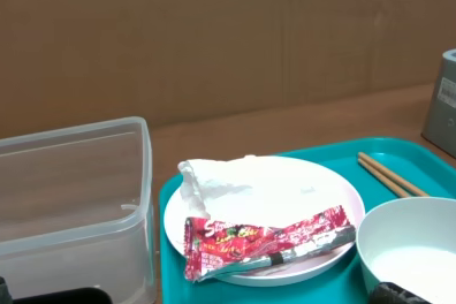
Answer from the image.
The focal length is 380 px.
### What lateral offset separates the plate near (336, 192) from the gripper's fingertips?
Looks like 14.3 cm to the right.

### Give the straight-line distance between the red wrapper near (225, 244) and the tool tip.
Something like 20.5 cm.

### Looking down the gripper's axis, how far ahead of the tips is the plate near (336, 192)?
24.7 cm more.

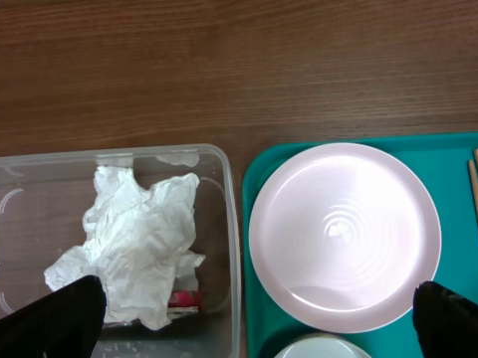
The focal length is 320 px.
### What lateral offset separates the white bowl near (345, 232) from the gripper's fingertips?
Looks like 8.8 cm to the right.

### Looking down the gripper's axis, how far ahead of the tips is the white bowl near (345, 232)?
20.9 cm more.

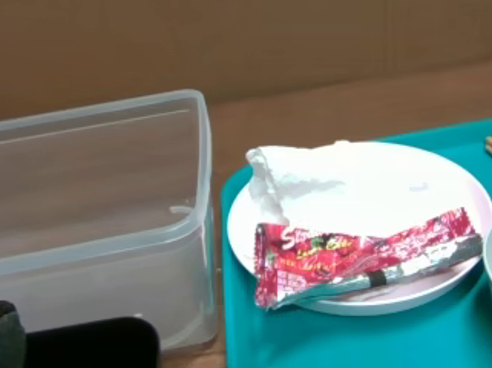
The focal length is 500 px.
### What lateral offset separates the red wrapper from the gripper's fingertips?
Looks like 2.9 cm to the right.

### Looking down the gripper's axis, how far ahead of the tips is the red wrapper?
16.4 cm more.

